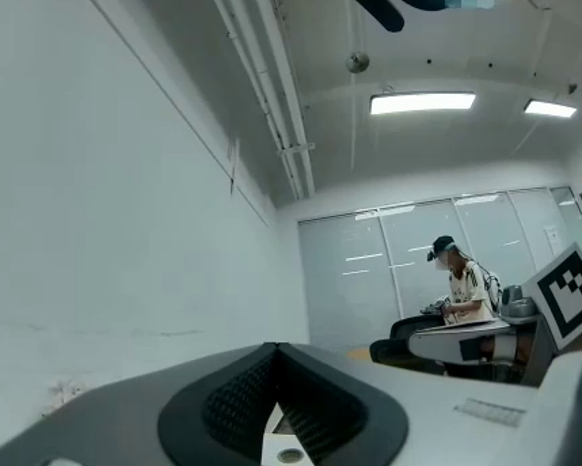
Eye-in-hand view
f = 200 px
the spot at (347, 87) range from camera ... 7 feet.
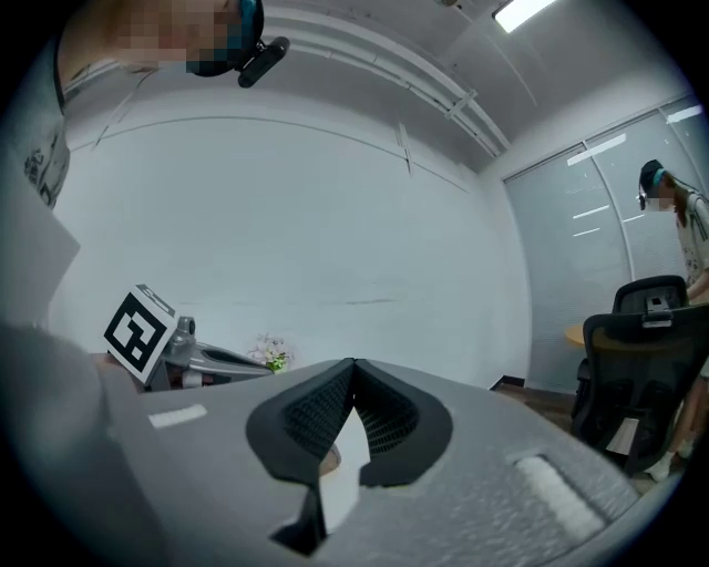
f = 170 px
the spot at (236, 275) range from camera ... 2 feet.
